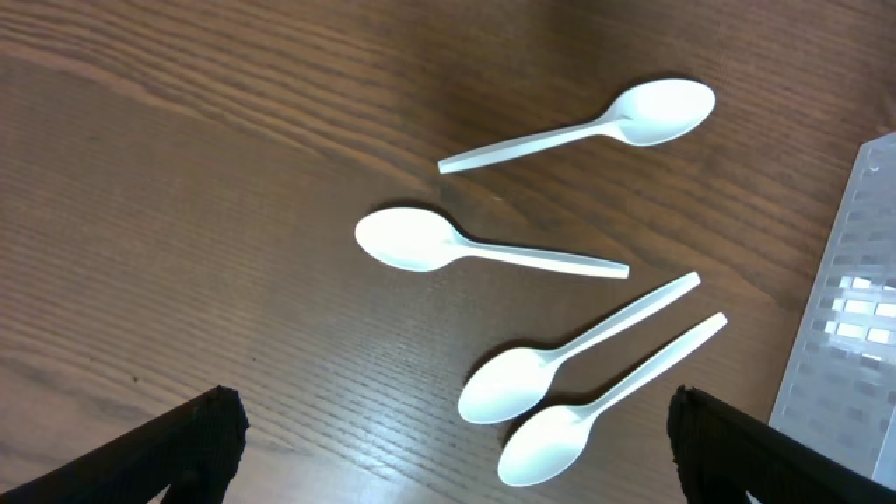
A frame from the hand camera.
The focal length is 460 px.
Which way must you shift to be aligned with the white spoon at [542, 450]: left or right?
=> Should be right.
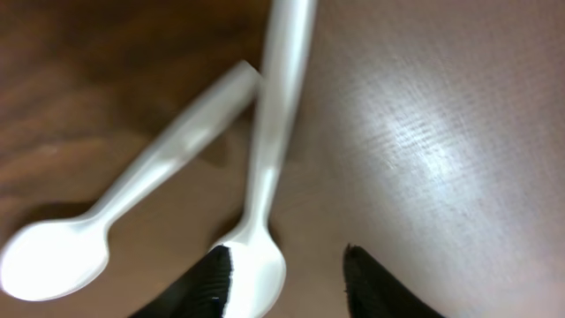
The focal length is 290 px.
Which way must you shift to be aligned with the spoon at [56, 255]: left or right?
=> Should be left.
